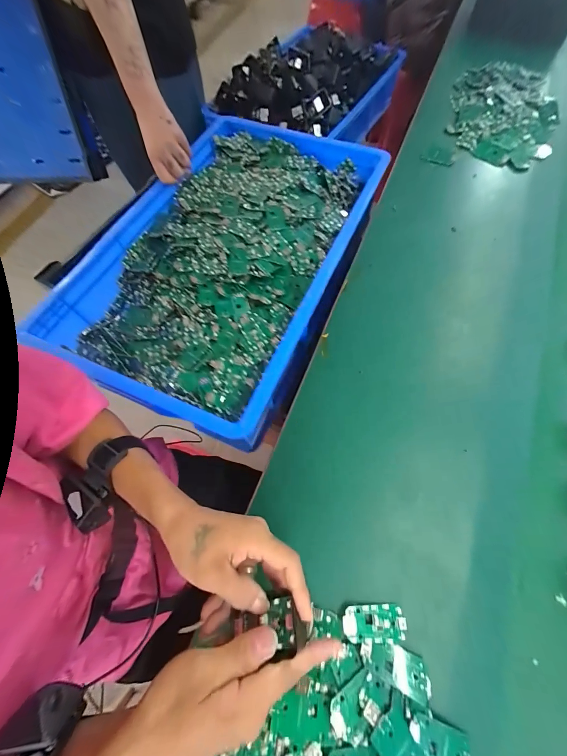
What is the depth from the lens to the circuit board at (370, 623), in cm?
30.6
